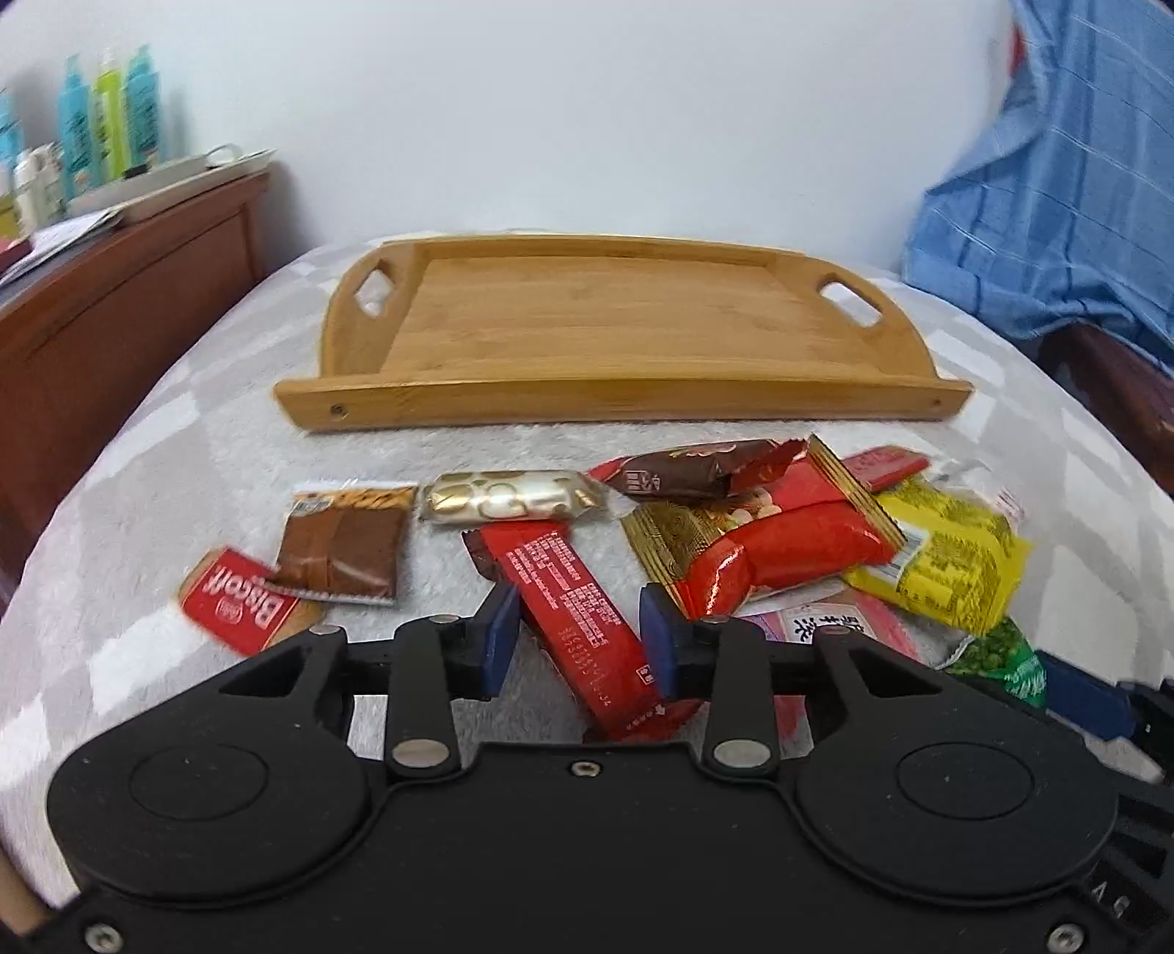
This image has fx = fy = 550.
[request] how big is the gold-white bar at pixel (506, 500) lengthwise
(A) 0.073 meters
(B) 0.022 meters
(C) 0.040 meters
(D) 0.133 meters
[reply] (A) 0.073 meters
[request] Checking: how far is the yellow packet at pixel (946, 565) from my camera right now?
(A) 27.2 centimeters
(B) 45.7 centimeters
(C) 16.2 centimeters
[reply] (C) 16.2 centimeters
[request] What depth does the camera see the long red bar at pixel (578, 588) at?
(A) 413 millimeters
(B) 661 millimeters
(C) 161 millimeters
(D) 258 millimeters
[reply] (C) 161 millimeters
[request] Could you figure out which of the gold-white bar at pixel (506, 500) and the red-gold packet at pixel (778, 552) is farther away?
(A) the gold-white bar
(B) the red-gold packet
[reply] (A) the gold-white bar
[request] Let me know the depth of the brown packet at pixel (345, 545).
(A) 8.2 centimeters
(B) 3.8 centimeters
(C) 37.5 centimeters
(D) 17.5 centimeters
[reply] (D) 17.5 centimeters
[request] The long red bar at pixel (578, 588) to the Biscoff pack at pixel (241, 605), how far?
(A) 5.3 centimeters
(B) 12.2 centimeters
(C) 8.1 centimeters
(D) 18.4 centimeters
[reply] (B) 12.2 centimeters
